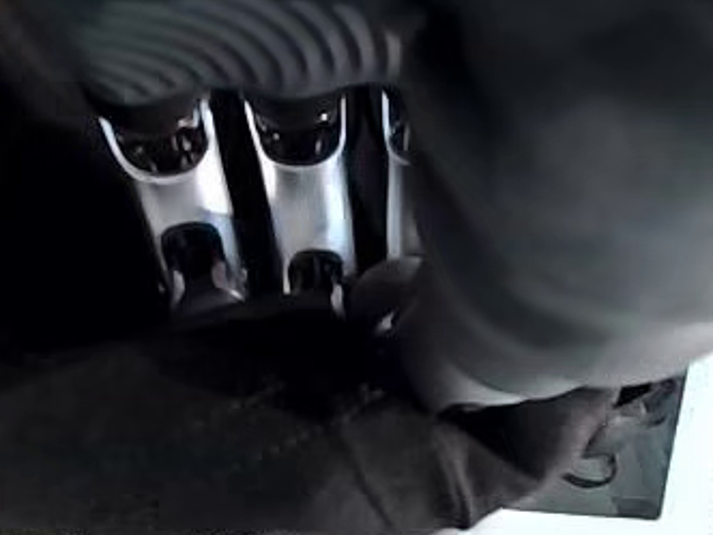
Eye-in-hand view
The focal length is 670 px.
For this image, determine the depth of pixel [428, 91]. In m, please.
around 0.075 m
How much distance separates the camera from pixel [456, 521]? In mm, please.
around 108 mm
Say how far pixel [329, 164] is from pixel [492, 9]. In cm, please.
around 4.6 cm
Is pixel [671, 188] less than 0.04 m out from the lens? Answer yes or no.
no
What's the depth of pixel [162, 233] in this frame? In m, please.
around 0.112 m
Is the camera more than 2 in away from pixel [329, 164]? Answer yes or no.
yes
